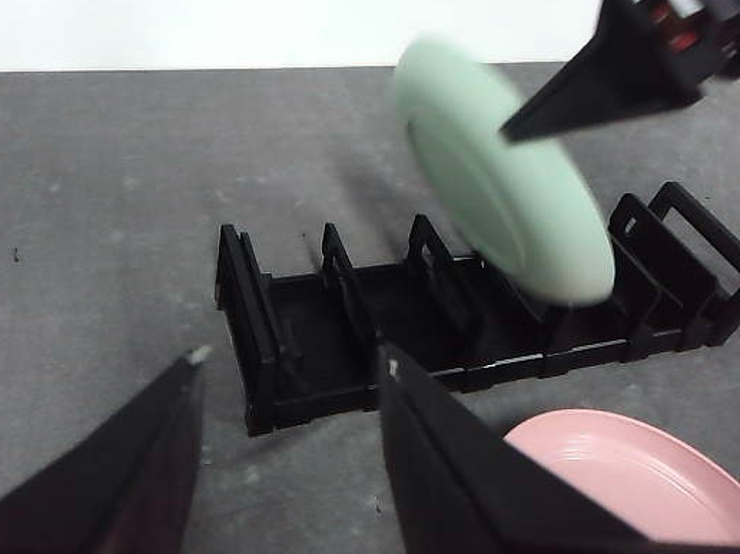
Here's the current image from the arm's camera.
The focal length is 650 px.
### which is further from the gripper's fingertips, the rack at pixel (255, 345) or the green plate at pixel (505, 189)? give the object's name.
the rack

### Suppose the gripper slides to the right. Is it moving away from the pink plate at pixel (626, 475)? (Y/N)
N

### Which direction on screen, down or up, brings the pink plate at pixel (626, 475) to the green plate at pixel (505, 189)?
up

